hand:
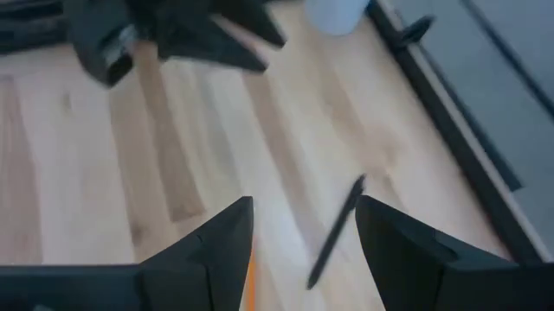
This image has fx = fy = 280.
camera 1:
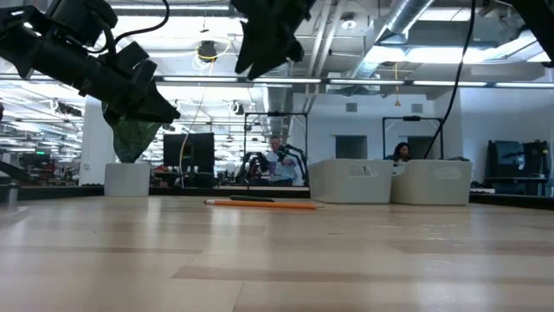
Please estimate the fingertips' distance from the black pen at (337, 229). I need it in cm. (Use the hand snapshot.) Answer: Close to 22.5 centimetres.
